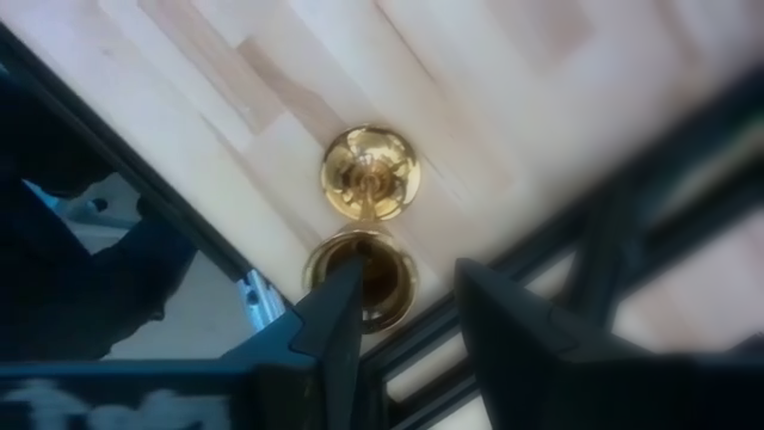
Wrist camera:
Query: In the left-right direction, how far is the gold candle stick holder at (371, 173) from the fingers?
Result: Left: 16mm
